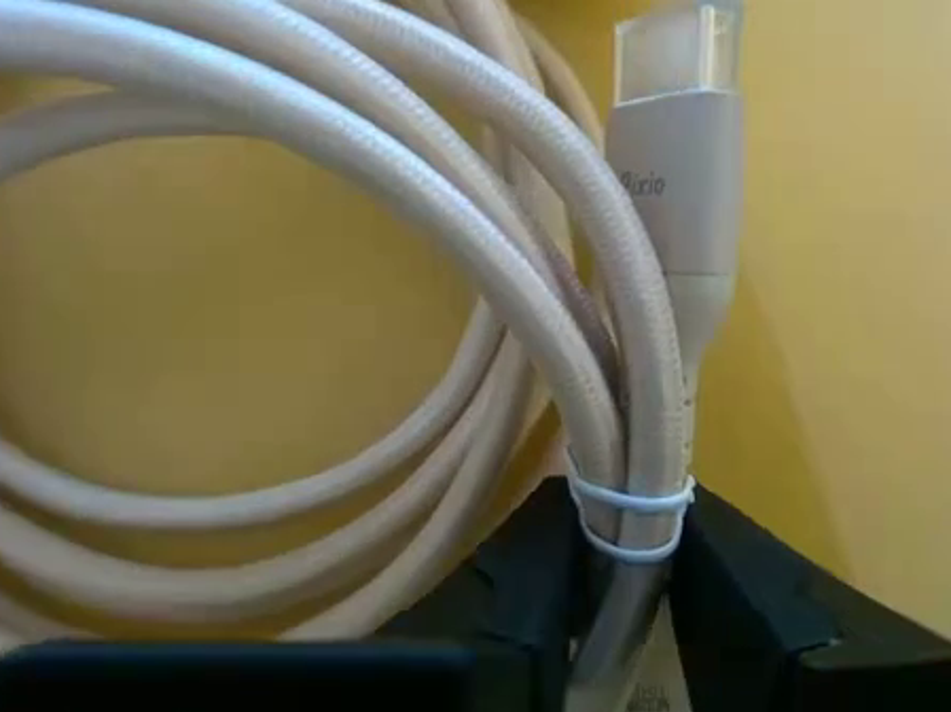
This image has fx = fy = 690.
To aim directly at the connector plug at pixel 683,85, the end effector must shift, in its own camera frame, up.
Laterally, the connector plug at pixel 683,85 lies away from the gripper tips by 0.007 meters to the right.
